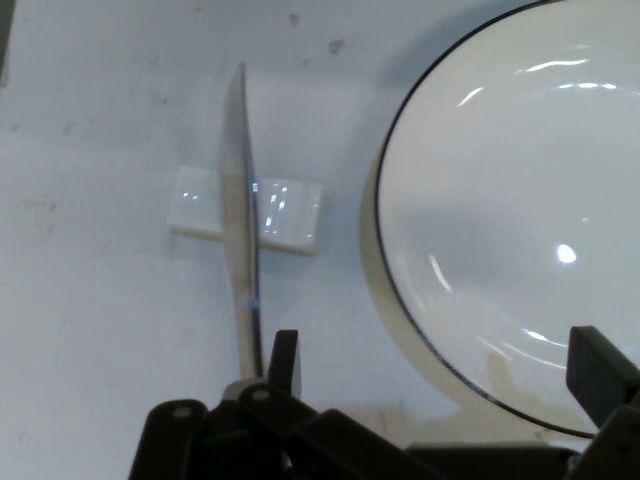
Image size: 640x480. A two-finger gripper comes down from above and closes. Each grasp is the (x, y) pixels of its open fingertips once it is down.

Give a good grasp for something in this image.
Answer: [[168, 191], [336, 234]]

